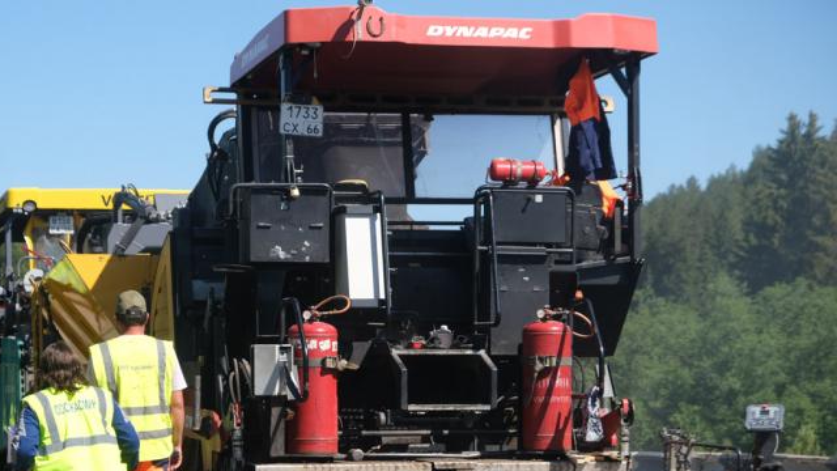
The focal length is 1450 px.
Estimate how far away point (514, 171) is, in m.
8.773
